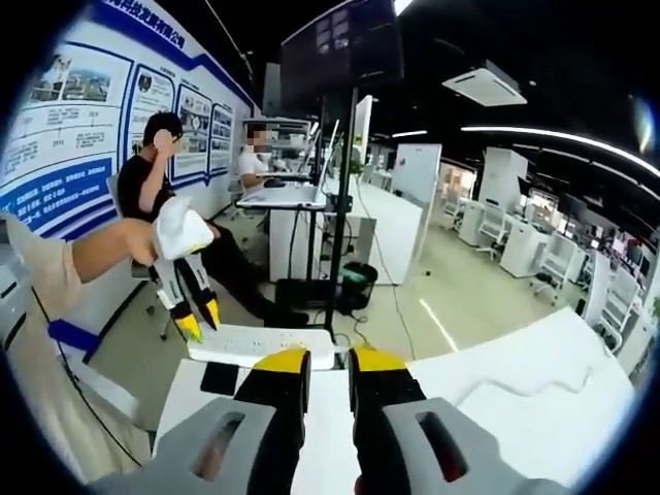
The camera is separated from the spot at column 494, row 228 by 2.68 metres.
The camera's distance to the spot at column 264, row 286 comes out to 1.80 metres.
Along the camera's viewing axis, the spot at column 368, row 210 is 1.68 metres out.
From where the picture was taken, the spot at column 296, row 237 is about 1.68 metres away.
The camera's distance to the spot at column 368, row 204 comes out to 1.66 metres.
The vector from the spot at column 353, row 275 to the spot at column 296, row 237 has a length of 0.54 metres.
